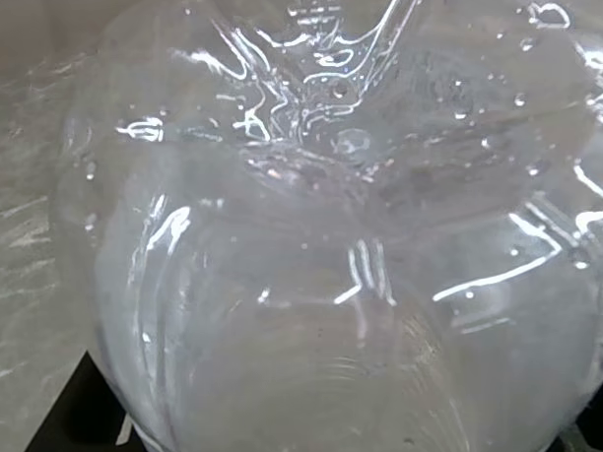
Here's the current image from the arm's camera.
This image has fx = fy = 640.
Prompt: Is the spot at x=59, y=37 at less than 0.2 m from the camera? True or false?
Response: false

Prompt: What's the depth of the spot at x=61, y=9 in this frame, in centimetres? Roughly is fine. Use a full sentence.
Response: The distance from the camera to the spot at x=61, y=9 is 39 cm.

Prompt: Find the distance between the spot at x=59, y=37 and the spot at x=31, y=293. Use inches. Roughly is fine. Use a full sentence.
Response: The spot at x=59, y=37 and the spot at x=31, y=293 sit about 8 in from each other.

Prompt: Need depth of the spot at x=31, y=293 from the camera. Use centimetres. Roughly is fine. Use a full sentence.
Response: The spot at x=31, y=293 appears at a camera distance of 27 cm.

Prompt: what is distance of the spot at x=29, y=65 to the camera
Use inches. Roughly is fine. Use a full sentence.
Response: From the lens, the spot at x=29, y=65 is about 15 in away.

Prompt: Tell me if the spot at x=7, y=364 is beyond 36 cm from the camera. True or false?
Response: false

